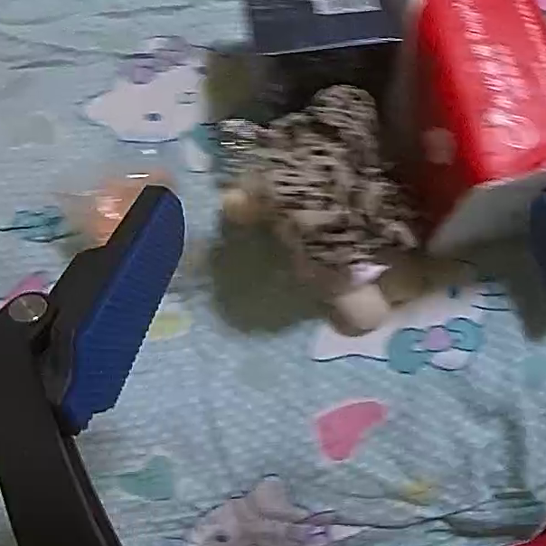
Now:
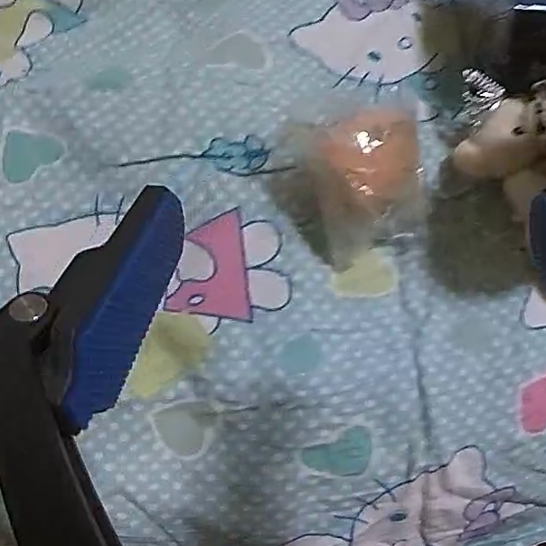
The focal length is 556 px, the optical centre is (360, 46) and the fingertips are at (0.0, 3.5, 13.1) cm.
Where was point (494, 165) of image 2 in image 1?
[260, 211]
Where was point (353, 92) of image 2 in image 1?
[128, 156]
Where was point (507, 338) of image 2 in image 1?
[294, 372]
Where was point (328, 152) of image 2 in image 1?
[92, 217]
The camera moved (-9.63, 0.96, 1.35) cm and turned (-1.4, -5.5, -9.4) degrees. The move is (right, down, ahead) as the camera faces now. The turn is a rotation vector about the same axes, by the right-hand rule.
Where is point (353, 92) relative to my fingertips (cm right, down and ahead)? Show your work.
Match in image 1: (128, 156)
Lens distortion: too large to triangulate
Estimated depth ≈ 27.2 cm
Right of the camera = (x - centre x) * depth / focal length = (353 - 360) * 27.2 / 556 = -0.3 cm
Down from the camera = (y - centre y) * depth / focal length = (92 - 46) * 27.2 / 556 = 2.3 cm
Offset = (right, down, depth) - fingertips = (-0.3, 2.3, 27.2) - (0.0, 3.5, 13.1) = (-0.3, -1.2, 14.1) cm
Is that point where the fingertips would close? no
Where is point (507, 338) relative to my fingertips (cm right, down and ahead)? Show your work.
Match in image 1: (294, 372)
Lens distortion: too large to triangulate
Estimated depth ≈ 21.5 cm
Right of the camera ≈ 6.5 cm
Down from the camera ≈ 12.9 cm
Offset = (right, down, depth) - fingertips = (6.5, 12.9, 21.5) - (0.0, 3.5, 13.1) = (6.5, 9.4, 8.4) cm
Is that point where the fingertips would close? no
